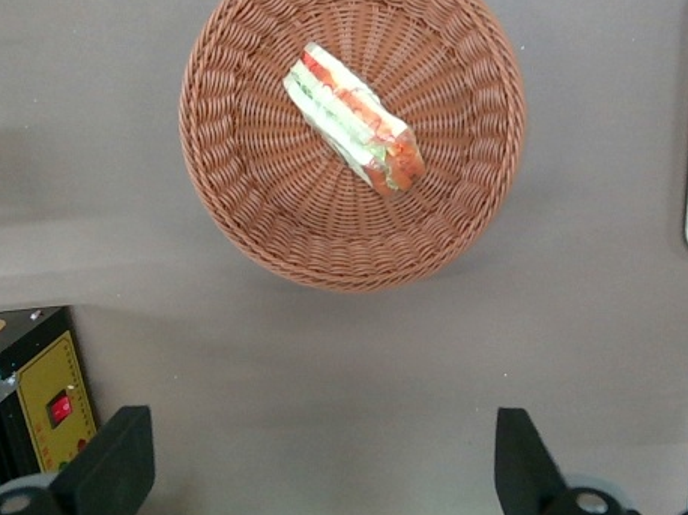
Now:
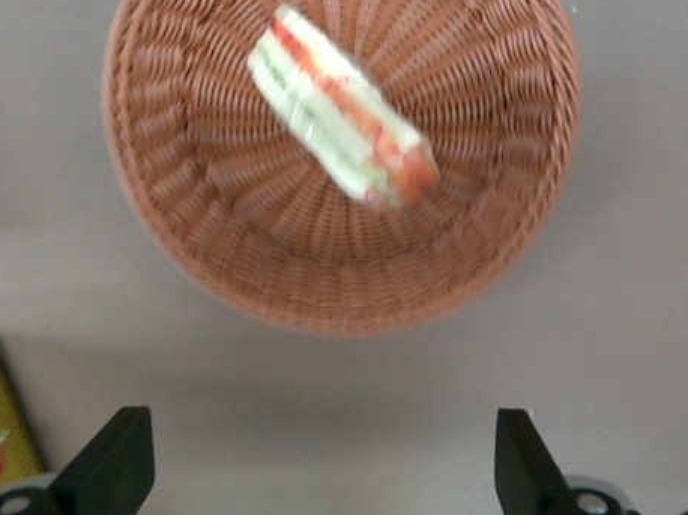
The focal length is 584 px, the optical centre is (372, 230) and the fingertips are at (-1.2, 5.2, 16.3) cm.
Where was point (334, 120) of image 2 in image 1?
[347, 116]
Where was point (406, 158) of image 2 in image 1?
[398, 139]
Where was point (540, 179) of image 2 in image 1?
[498, 169]
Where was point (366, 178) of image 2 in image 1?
[370, 153]
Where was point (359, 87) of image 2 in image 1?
[365, 93]
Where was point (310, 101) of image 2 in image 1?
[330, 105]
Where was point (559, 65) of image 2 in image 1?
[509, 84]
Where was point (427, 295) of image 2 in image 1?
[415, 259]
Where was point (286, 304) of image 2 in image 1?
[307, 266]
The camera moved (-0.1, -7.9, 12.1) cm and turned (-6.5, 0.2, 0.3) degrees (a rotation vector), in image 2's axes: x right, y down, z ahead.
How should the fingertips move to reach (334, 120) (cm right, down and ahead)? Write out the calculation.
In image 1: (347, 116)
Lens distortion: small
With the camera's turn undone = (347, 116) rotated by (6.5, -0.2, -0.3) degrees = (343, 45)
Parallax in y = 45 - 120 = -75 px
Pixels from centre = 45 - 230 = -185 px
Depth = (focal length * move down - pixels from centre * move ahead) / parallax = (584 * (-7.9) - (-185) * 12.1) / (-75) = (-4613.6 - (-2238.5)) / (-75) = -2375.1 / (-75) = 31.7 cm
Right of the camera = (x - centre x) * depth / focal length = (334 - 372) * 31.7 / 584 = -2.1 cm
Down from the camera = (y - centre y) * depth / focal length = (120 - 230) * 31.7 / 584 = -6.0 cm
Offset = (right, down, depth) - fingertips = (-2.1, -6.0, 31.7) - (-1.2, 5.2, 16.3) = (-0.9, -11.2, 15.4) cm
Between the fingers? no
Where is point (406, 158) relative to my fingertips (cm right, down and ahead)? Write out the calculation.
In image 1: (398, 139)
Lens distortion: small
With the camera's turn undone = (398, 139) rotated by (6.5, -0.2, -0.3) degrees = (396, 69)
Parallax in y = 69 - 158 = -89 px
Pixels from centre = 69 - 230 = -161 px
Depth = (focal length * move down - pixels from centre * move ahead) / parallax = (584 * (-7.9) - (-161) * 12.1) / (-89) = (-4613.6 - (-1948.1)) / (-89) = -2665.5 / (-89) = 29.9 cm
Right of the camera = (x - centre x) * depth / focal length = (406 - 372) * 29.9 / 584 = 1.7 cm
Down from the camera = (y - centre y) * depth / focal length = (158 - 230) * 29.9 / 584 = -3.7 cm
Offset = (right, down, depth) - fingertips = (1.7, -3.7, 29.9) - (-1.2, 5.2, 16.3) = (2.9, -8.9, 13.6) cm
Between the fingers? no
